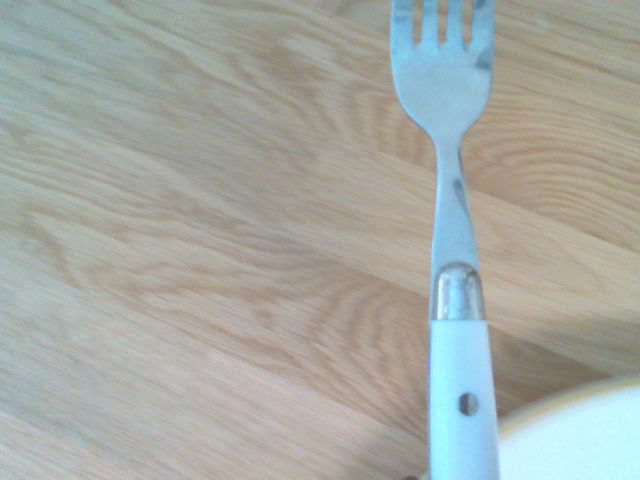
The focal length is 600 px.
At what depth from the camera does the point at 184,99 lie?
0.235 metres

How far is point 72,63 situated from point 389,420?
181 mm

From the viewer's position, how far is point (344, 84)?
0.752 feet

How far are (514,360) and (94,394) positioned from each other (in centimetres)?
15.4

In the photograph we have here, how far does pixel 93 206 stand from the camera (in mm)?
235

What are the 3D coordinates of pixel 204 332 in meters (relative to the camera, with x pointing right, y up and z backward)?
(-0.042, -0.036, -0.220)

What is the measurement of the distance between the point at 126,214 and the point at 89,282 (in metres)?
0.031

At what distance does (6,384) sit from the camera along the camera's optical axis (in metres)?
0.231

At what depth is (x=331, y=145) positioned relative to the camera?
8.94 inches

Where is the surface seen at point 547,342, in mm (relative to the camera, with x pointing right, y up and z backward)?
(78, -37, -210)

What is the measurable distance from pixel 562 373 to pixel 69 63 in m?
0.217

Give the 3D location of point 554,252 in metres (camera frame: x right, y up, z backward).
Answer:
(0.082, -0.006, -0.213)

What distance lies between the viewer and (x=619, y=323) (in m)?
0.209

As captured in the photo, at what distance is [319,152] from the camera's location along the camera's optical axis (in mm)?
227

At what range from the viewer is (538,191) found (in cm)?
21.6

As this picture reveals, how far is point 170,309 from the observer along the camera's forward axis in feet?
0.749

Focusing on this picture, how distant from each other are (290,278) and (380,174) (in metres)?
0.051

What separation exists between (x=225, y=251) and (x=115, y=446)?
83mm
